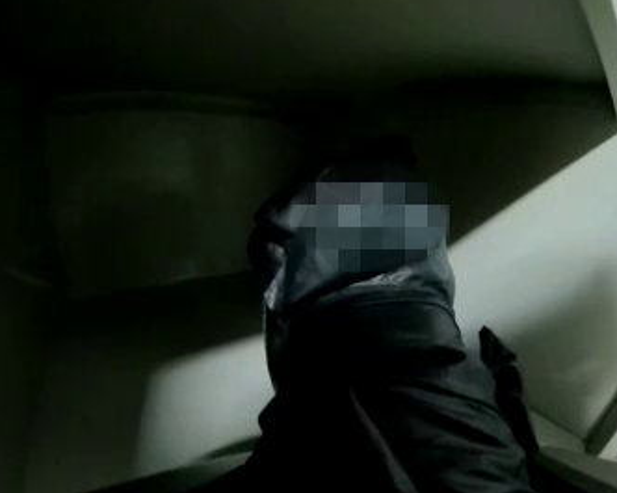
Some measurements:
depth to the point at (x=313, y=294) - 130 mm
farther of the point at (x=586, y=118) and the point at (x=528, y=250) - the point at (x=528, y=250)
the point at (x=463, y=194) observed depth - 186 mm
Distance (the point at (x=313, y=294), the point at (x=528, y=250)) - 144 mm
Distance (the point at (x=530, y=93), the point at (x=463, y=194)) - 83 mm
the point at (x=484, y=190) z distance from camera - 172 mm
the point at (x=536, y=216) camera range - 142 mm
